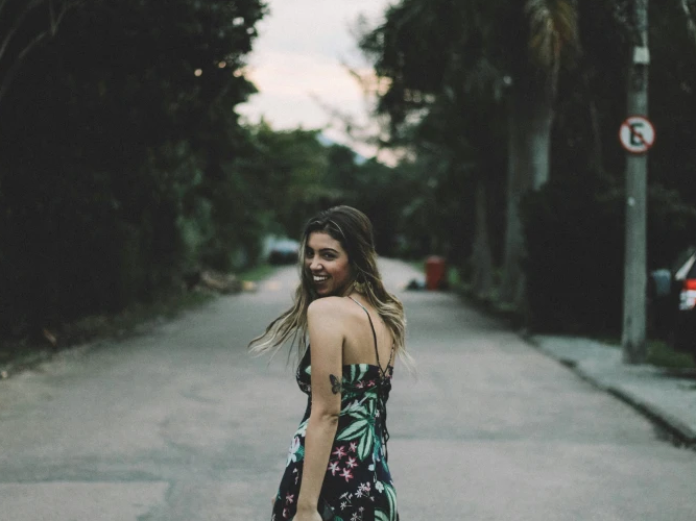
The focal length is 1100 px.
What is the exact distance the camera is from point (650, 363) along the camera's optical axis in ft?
49.0

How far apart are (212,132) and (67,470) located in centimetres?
1183

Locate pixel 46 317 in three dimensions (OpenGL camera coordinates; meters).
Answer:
(-4.45, -0.84, -16.16)

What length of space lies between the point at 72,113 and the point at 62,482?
9.65 m

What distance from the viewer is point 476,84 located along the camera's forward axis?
2487 centimetres

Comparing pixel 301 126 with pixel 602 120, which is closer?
pixel 602 120

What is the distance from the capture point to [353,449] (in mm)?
3272

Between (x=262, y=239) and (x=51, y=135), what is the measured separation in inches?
1741

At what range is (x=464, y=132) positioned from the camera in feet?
93.4

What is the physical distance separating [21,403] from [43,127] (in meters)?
6.60

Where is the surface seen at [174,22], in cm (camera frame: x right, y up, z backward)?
(-259, 357, -1638)

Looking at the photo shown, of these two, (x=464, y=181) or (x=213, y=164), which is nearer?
(x=213, y=164)

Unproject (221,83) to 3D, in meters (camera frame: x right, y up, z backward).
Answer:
(-2.09, 2.93, -18.15)

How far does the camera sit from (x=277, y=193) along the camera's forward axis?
55.8 meters

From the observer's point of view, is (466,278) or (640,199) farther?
(466,278)

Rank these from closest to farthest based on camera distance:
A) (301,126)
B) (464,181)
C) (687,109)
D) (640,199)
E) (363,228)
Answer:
1. (363,228)
2. (640,199)
3. (687,109)
4. (464,181)
5. (301,126)

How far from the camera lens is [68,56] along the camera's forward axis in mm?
16906

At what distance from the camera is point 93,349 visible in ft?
54.3

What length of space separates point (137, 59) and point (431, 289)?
23795 millimetres

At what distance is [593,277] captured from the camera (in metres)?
19.2

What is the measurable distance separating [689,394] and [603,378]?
155 cm

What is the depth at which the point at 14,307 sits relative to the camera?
15.1m

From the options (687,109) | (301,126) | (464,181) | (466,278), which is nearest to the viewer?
(687,109)
